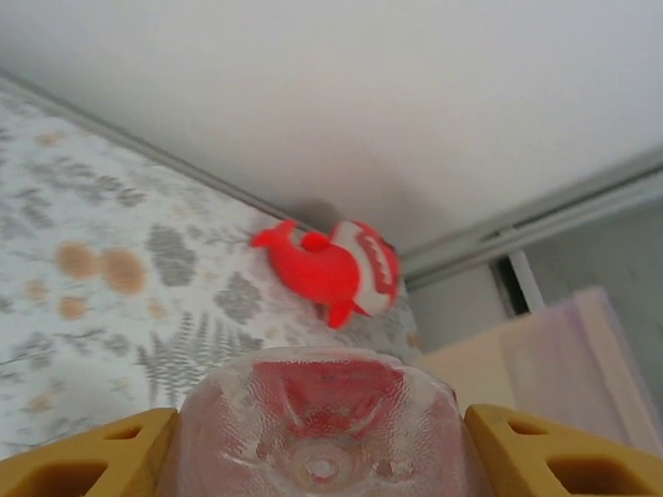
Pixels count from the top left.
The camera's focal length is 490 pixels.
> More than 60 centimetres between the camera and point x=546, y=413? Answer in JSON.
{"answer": false}
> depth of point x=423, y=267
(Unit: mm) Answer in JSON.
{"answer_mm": 979}
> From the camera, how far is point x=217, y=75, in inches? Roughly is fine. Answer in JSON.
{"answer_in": 18}
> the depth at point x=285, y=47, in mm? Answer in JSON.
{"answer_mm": 455}
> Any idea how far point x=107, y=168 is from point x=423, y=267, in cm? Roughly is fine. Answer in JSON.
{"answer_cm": 69}
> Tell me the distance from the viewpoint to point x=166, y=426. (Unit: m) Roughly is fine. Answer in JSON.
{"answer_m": 0.08}
